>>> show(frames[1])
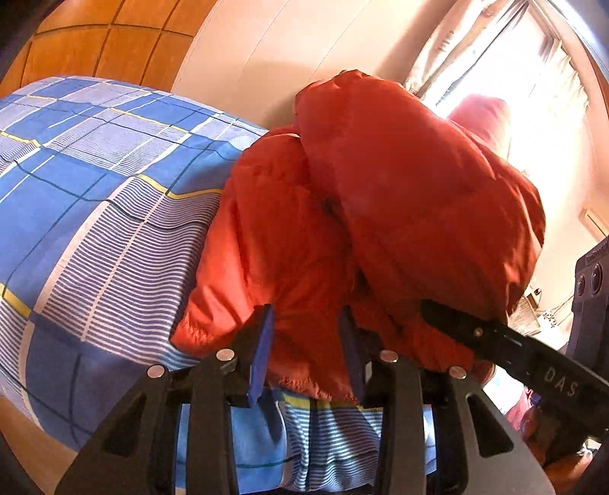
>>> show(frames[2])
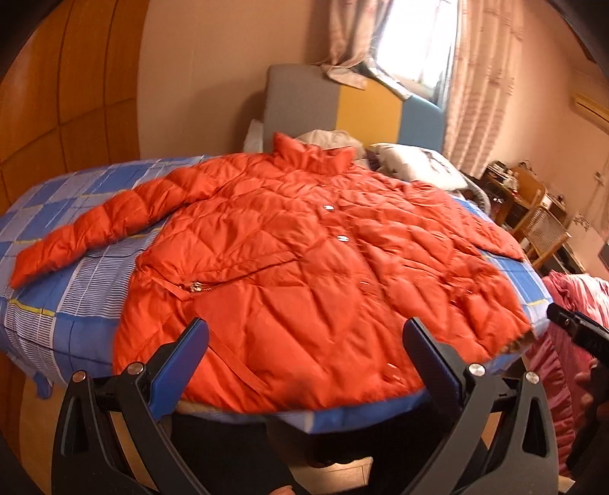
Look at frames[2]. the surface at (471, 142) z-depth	1.26 meters
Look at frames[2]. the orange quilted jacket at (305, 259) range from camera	0.27 meters
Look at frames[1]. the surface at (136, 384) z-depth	0.06 meters
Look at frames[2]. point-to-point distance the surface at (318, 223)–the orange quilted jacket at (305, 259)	0.10 meters
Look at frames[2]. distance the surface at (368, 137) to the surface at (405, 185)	0.77 meters
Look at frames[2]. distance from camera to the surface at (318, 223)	0.35 meters
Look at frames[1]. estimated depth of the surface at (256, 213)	0.14 meters
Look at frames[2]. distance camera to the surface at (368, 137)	1.12 meters
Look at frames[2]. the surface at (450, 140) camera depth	1.22 meters
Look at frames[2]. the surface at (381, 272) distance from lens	0.27 meters
